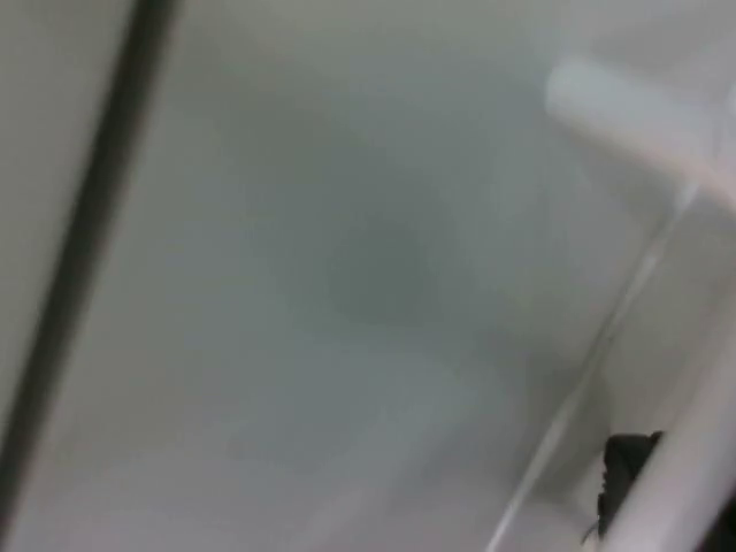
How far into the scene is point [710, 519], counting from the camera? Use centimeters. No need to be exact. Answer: 9
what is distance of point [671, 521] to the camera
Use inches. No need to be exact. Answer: 3
